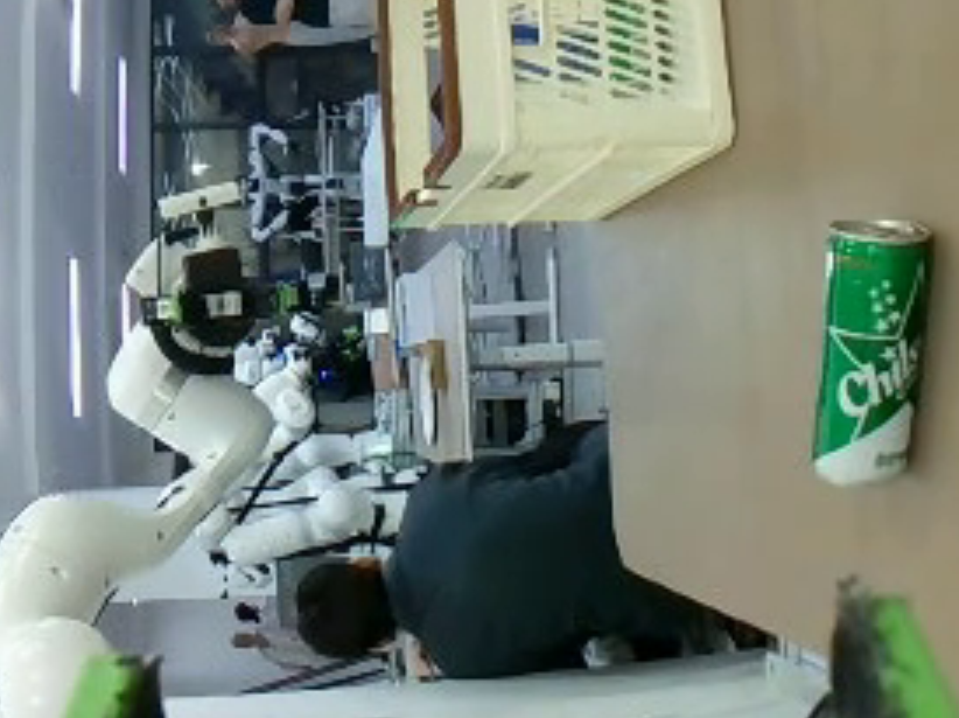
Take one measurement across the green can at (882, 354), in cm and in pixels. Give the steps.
Actual size ~ 4.9 cm
Endpoints: (824, 349), (918, 357)
Size in the image = sqrt((918 - 824)**2 + (357 - 349)**2) = 94 px
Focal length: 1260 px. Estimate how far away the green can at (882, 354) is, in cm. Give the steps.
Distance = focal length * actual size / size in the image = 1260 * 4.9 / 94 = 65.7 cm
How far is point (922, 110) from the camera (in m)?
0.626
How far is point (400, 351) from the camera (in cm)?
355.7
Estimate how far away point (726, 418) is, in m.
0.924
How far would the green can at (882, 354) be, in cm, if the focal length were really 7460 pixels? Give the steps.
Distance = focal length * actual size / size in the image = 7460 * 4.9 / 94 = 388.9 cm
